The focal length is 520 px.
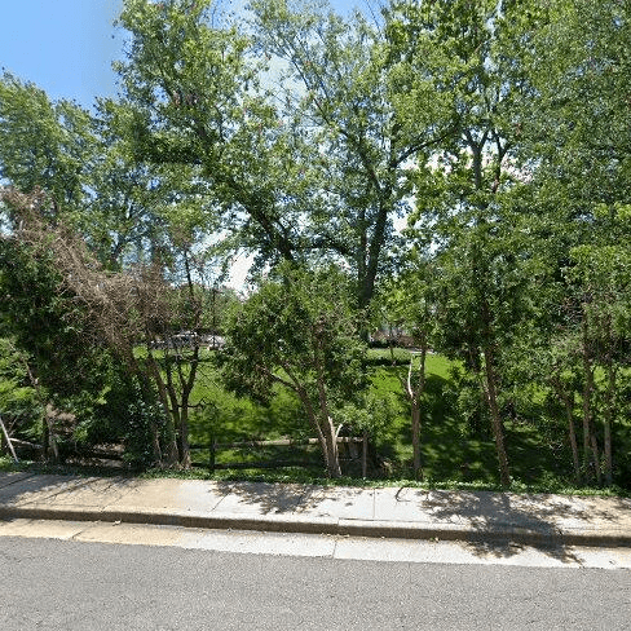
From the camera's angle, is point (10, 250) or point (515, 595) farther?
point (10, 250)

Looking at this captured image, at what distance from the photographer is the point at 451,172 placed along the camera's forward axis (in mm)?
16404

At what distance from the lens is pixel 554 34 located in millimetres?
10788

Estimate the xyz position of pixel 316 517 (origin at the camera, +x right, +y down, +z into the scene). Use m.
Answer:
(0.01, 2.32, 5.90)

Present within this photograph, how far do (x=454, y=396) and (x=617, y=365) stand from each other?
14.5ft

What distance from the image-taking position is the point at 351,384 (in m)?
8.54

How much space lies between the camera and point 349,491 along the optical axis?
692 centimetres

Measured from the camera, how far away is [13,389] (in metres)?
9.55

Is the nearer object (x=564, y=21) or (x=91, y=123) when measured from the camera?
(x=564, y=21)

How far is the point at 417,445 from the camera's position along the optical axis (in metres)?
8.43

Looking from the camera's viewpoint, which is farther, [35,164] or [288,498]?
[35,164]

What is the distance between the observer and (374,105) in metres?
14.0

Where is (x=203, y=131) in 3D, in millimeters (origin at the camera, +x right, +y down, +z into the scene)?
(-2866, -4761, 13844)

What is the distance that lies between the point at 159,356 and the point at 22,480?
256cm

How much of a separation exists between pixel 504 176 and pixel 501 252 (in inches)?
358

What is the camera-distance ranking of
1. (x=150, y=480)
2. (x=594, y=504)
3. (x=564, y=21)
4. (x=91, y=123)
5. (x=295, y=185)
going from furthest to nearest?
(x=91, y=123) > (x=295, y=185) > (x=564, y=21) > (x=150, y=480) > (x=594, y=504)

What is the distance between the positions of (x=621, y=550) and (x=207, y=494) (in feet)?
16.0

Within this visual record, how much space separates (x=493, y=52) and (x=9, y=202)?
14170 millimetres

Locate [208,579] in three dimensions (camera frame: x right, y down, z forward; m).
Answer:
(-0.92, 2.31, 4.54)

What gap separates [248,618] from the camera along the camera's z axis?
3.89 m

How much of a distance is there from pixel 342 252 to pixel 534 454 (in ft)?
24.0

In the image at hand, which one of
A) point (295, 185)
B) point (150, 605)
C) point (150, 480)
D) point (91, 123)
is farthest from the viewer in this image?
point (91, 123)

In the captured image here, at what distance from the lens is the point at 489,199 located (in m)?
11.1
